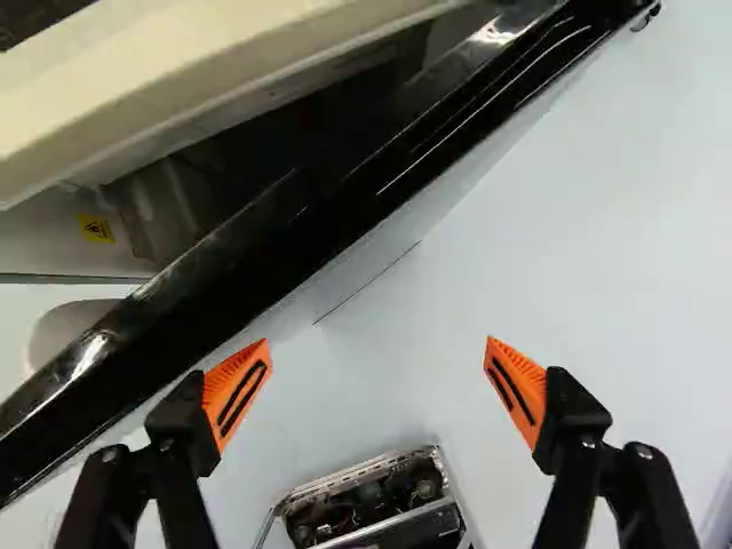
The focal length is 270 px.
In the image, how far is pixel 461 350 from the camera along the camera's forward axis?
2.990ft

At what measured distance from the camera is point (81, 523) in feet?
0.251

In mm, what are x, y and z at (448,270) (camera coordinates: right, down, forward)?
(243, -53, 915)

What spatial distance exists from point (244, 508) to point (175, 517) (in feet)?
3.660

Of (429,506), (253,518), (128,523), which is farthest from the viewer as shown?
(253,518)

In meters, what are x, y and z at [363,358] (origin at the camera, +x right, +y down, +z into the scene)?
(-0.044, 0.240, 0.907)

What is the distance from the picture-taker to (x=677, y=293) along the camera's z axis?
918 millimetres

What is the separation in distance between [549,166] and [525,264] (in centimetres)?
34.6

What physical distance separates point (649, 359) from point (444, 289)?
0.747 meters

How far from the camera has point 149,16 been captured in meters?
0.112

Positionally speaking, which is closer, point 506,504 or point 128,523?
point 128,523

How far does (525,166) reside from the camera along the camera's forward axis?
0.919 meters

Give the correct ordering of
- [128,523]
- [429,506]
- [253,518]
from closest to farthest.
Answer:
[128,523], [429,506], [253,518]

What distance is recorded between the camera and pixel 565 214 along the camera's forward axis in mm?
919

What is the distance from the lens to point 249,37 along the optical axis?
4.47 inches

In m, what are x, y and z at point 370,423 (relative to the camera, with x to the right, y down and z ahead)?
(-0.021, 0.456, 0.904)

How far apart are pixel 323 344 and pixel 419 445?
450 mm

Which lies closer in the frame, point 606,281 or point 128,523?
point 128,523

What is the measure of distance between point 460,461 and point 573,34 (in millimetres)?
1060

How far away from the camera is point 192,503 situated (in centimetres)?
8.5

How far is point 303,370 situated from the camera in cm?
90.3

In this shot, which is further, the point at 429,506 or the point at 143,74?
the point at 429,506

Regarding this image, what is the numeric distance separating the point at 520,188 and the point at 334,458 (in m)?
1.098
